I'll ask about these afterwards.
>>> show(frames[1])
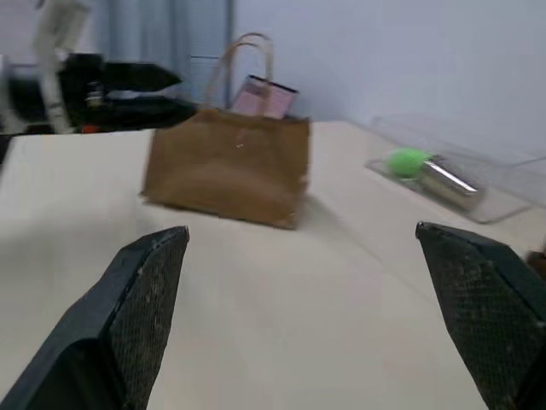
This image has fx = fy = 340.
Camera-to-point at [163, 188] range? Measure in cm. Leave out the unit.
39.6
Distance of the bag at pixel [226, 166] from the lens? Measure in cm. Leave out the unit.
38.5
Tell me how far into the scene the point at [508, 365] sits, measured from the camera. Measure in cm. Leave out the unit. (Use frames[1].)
6.4
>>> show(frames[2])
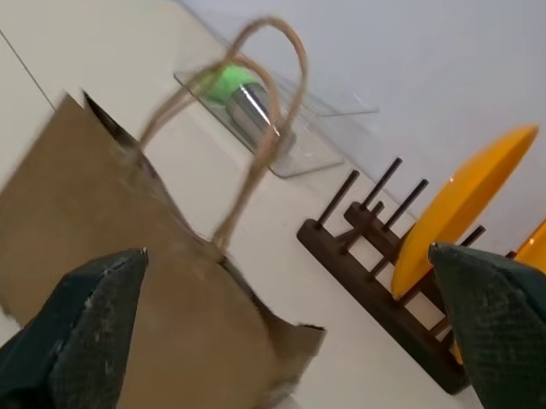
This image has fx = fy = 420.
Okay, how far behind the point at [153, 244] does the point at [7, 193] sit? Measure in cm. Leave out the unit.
3.3
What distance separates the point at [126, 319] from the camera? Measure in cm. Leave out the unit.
8.5
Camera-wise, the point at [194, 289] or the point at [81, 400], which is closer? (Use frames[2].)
point at [81, 400]
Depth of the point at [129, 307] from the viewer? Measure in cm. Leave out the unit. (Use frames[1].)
6.3
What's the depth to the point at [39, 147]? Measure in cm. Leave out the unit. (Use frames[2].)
20.7
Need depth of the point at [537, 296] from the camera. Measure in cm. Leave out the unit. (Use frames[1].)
6.1
